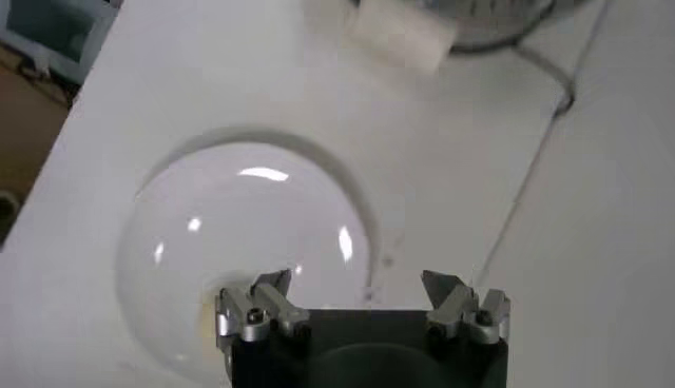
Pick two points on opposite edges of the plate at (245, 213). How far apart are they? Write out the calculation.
Real span ≈ 31.0 cm
Edges: (125, 316), (343, 191)
Span in pixels = sqrt((343 - 125)^2 + (316 - 191)^2) = 251 px
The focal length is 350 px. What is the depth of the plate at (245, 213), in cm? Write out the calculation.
Depth = focal length * real span / span in pixels = 350 * 31.0 / 251 = 43.2 cm
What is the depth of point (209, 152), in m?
0.43
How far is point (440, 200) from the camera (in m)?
0.51
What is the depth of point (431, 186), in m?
0.51
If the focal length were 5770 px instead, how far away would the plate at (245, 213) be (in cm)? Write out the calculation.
Depth = focal length * real span / span in pixels = 5770 * 31.0 / 251 = 712.6 cm
